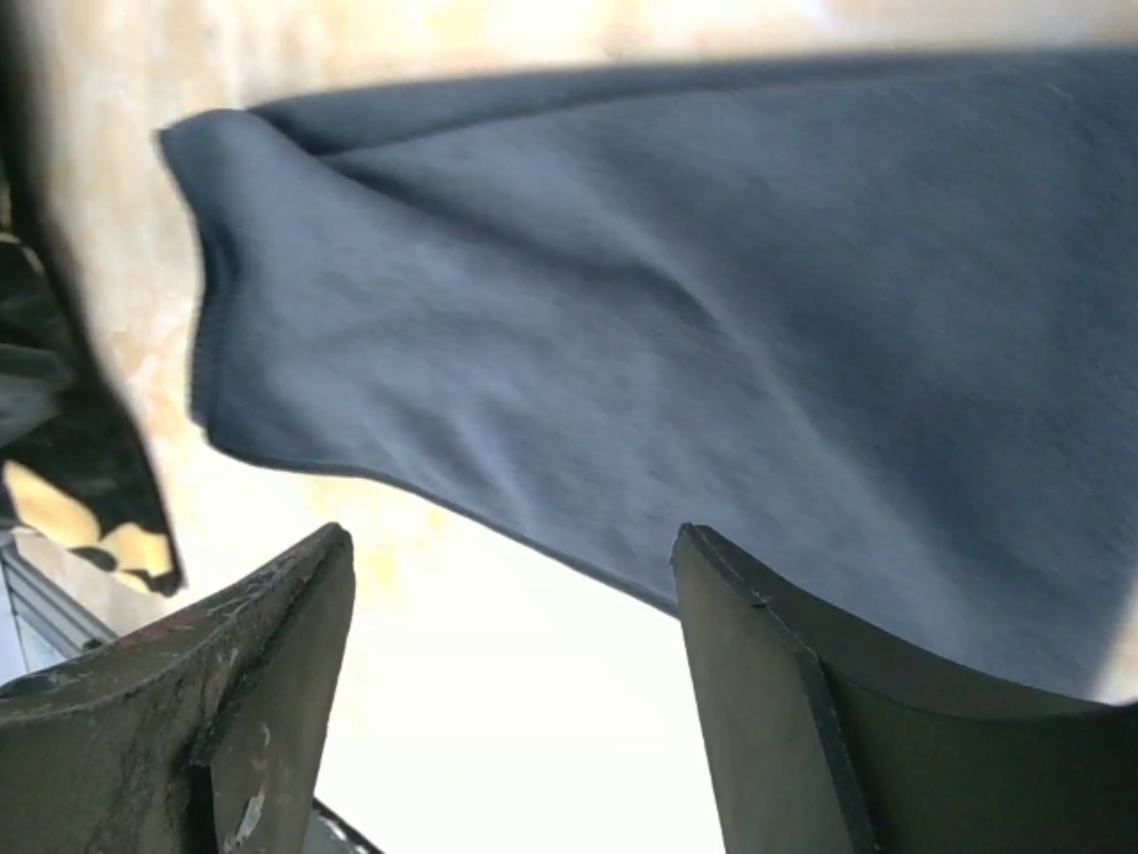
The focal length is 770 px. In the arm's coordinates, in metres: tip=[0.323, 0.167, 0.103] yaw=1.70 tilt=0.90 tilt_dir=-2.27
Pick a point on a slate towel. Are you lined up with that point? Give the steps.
Slate towel: at (786, 303)
Spot straight below the gripper: (727, 445)
Gap right in the picture: about 0.015 m
Gap up in the picture: about 0.040 m
Picture right, in the arm's axes = (cos(yaw), sin(yaw)) = (cos(1.70), sin(1.70)) = (-0.129, 0.992)
Picture up, in the arm's axes = (-sin(yaw), cos(yaw)) = (-0.992, -0.129)
Move = gap right * picture right + gap up * picture up = 0.015 * (-0.129, 0.992) + 0.040 * (-0.992, -0.129) = (-0.042, 0.010) m
Goal = tip + move = (0.323, 0.167) + (-0.042, 0.010) = (0.281, 0.177) m
Length of the move = sqrt((-0.042)^2 + 0.010^2) = 0.043 m
Lined up (within 0.02 m)? 0.043 >= 0.02, so no
